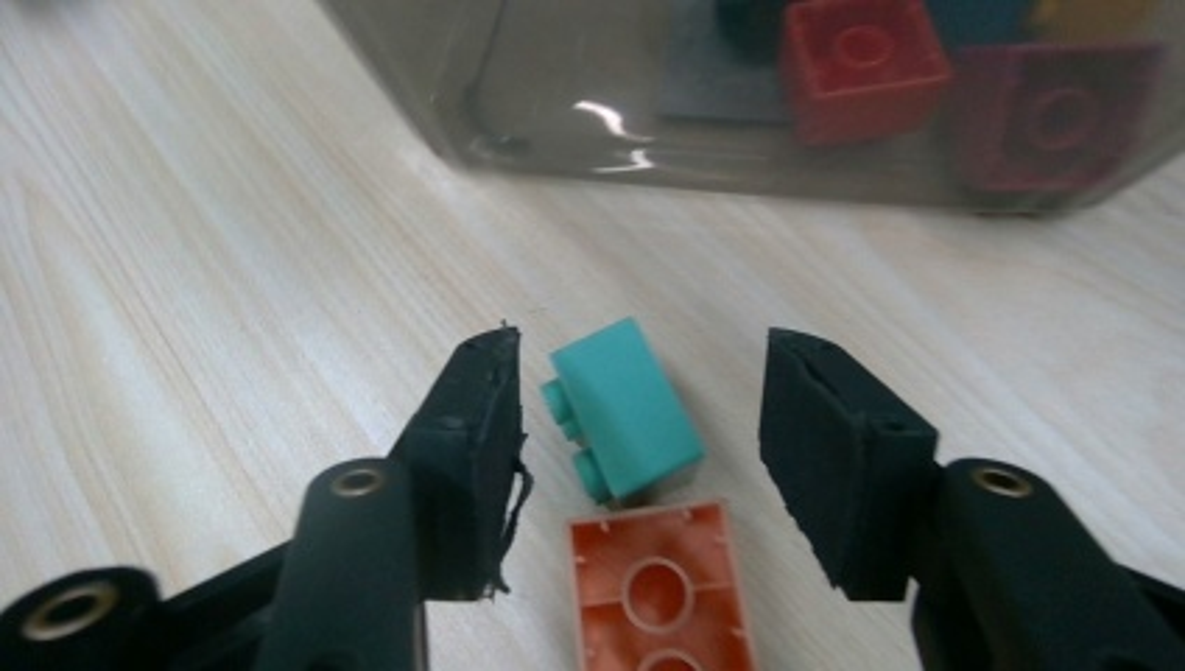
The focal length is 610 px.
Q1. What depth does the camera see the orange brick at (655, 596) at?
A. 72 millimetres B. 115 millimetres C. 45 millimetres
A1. B

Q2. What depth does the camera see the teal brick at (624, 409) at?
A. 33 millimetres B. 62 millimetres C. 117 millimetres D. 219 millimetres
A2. C

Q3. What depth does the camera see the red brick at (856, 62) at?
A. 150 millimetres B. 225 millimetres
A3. A

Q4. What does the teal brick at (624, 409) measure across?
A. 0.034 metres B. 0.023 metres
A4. B

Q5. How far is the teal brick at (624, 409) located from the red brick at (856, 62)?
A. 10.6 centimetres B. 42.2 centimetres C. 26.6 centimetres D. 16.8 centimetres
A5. A

